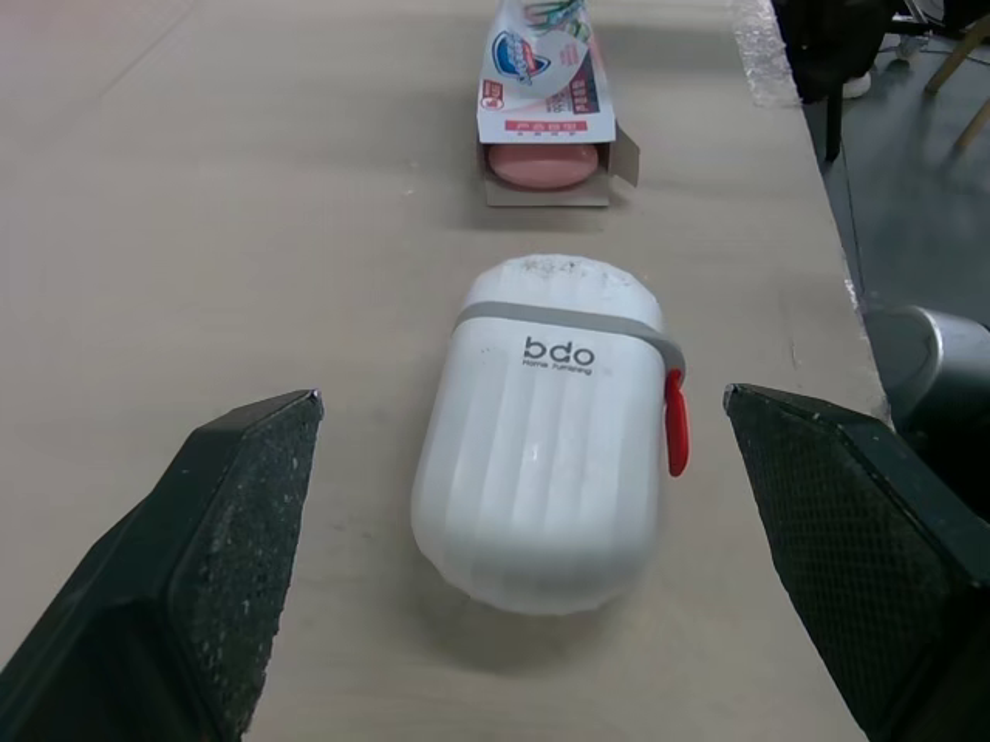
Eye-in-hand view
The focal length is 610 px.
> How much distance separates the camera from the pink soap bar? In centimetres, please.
approx. 26.0 cm
